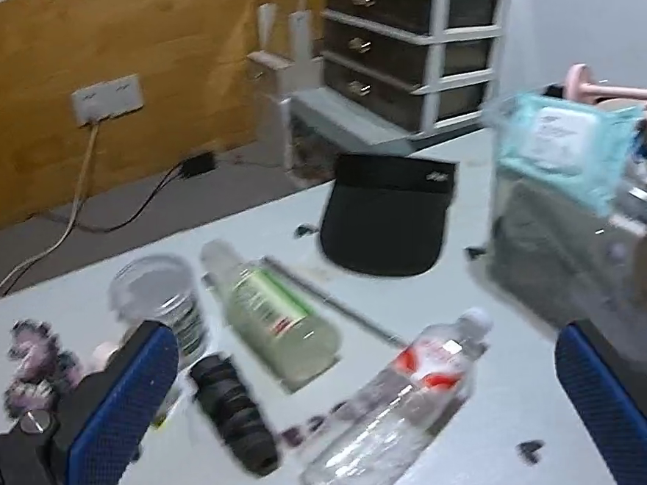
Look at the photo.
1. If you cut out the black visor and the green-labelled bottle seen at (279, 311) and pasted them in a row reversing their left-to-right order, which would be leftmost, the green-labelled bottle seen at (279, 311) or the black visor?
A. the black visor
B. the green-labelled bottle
A
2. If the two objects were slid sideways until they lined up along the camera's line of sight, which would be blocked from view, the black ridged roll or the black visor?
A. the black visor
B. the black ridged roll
A
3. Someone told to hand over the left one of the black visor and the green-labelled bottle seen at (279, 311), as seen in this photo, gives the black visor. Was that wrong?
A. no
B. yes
B
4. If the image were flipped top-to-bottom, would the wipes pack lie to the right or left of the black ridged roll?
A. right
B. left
A
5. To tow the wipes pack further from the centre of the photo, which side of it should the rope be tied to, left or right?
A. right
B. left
A
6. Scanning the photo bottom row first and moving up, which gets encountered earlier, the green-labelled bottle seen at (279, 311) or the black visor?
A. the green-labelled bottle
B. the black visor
A
